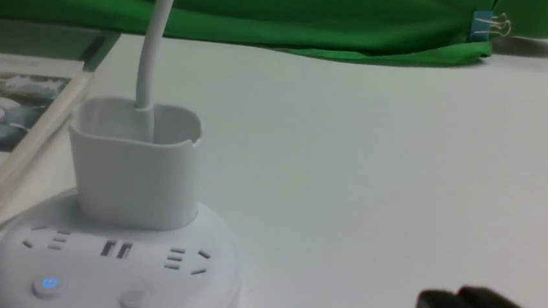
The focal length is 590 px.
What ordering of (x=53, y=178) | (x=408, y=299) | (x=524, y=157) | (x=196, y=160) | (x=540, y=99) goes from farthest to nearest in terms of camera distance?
1. (x=540, y=99)
2. (x=524, y=157)
3. (x=53, y=178)
4. (x=408, y=299)
5. (x=196, y=160)

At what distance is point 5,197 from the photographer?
36.6cm

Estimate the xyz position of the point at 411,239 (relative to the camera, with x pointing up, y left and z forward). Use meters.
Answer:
(-0.056, -0.090, 0.393)

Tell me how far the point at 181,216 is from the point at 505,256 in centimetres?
21.2

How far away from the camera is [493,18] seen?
2.095ft

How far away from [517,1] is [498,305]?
59.2 centimetres

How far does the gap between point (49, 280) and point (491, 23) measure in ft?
1.73

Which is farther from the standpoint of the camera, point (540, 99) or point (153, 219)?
point (540, 99)

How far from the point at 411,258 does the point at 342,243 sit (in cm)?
4.3

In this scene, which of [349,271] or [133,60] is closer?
[349,271]

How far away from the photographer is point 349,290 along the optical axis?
13.52 inches

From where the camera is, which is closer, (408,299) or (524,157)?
(408,299)

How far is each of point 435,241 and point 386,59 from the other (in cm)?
29.6

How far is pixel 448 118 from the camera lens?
1.802 feet

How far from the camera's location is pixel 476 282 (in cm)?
36.4

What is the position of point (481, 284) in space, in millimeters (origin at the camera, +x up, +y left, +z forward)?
(-79, -124, 364)

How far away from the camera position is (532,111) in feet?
1.92

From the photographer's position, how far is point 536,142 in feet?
1.74

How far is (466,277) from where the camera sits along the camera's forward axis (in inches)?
14.47

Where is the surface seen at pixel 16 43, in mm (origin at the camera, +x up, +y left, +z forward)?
(97, 224, 505)

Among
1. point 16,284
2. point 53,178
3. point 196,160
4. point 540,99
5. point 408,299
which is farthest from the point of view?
point 540,99

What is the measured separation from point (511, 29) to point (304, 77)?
23.4cm

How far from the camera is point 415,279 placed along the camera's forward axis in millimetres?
360
